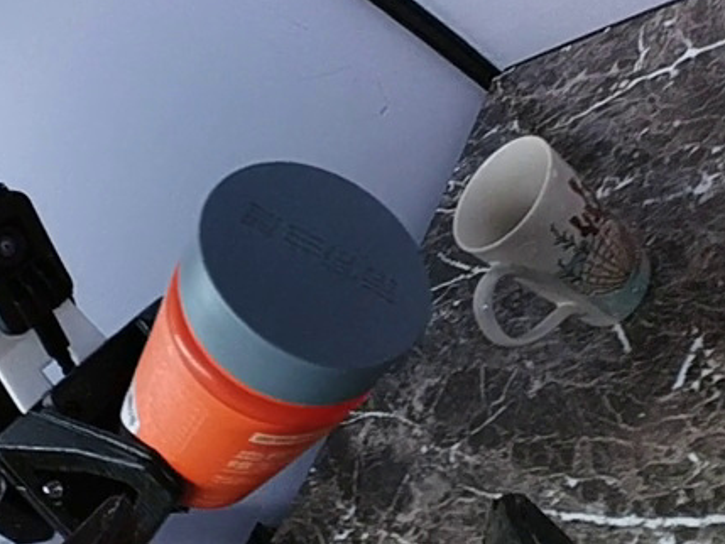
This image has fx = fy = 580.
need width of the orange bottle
1.7 inches
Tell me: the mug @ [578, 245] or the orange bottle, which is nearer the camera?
the orange bottle
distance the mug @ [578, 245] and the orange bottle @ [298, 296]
11.9 inches
